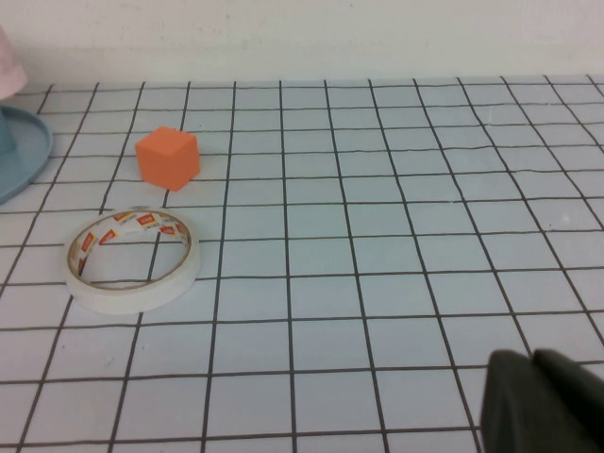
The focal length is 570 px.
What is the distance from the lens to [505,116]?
1.938ft

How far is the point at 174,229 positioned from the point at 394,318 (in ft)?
0.60

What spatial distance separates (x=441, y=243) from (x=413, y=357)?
0.12 m

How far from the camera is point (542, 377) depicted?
0.10m

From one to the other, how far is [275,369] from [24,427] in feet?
0.46

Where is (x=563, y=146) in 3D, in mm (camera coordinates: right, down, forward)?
(257, -82, 549)

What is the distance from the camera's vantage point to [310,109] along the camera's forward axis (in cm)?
60.2

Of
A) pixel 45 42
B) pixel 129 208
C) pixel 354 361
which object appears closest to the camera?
pixel 354 361

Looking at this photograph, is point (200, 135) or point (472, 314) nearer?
point (472, 314)

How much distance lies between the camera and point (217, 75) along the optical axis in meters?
0.65

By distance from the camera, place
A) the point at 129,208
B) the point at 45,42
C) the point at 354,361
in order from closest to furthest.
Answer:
the point at 354,361
the point at 129,208
the point at 45,42

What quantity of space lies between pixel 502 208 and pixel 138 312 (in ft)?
0.99

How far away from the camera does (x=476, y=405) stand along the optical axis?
324mm

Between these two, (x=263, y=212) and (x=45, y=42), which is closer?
(x=263, y=212)

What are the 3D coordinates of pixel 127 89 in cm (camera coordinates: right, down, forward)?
(-18.3, -15.8, 63.1)

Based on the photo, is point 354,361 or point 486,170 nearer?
point 354,361

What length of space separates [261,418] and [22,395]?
0.14 metres

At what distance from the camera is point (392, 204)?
1.557ft

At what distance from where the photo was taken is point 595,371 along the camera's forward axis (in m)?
0.35

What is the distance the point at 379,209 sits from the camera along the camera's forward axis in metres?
0.47

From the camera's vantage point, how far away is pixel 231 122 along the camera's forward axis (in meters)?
0.58

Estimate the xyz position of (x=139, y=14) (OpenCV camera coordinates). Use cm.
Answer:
(-16.4, -23.1, 60.7)

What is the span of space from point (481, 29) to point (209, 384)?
0.51 metres
